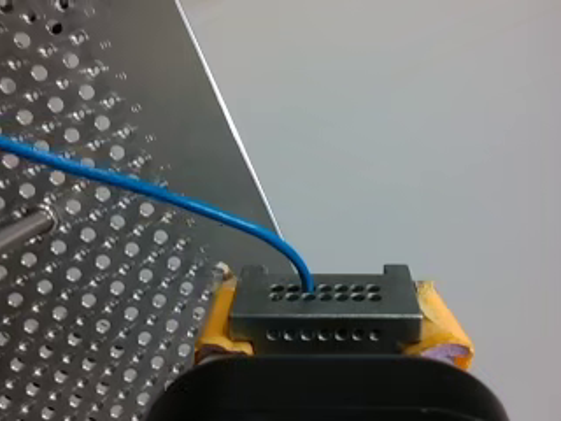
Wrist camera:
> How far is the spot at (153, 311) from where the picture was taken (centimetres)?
around 36.5 centimetres
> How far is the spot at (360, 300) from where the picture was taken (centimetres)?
around 11.6 centimetres
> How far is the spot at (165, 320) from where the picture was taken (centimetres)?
around 36.8 centimetres
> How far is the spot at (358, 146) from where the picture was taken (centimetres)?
around 42.0 centimetres
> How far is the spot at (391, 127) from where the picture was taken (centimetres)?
around 42.2 centimetres
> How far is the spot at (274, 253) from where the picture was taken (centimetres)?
around 36.9 centimetres
